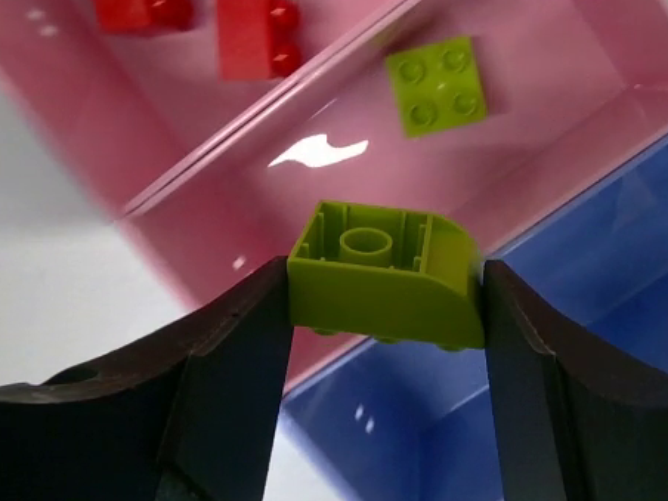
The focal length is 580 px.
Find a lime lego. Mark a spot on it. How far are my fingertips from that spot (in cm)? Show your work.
Where the fingertips would meet: at (387, 273), depth ≈ 14.9 cm
Lime lego: at (376, 269), depth ≈ 13.0 cm
Ahead = object depth - fingertip depth = 13.0 - 14.9 = -1.9 cm
Right of the fingertips ≈ -0.2 cm
Down from the fingertips ≈ -0.3 cm
Total distance = √(ahead² + right² + down²) = √((-1.9)² + (-0.2)² + (-0.3)²) = 1.9 cm
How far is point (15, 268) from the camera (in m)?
0.25
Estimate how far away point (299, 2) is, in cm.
22.6
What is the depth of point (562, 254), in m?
0.24
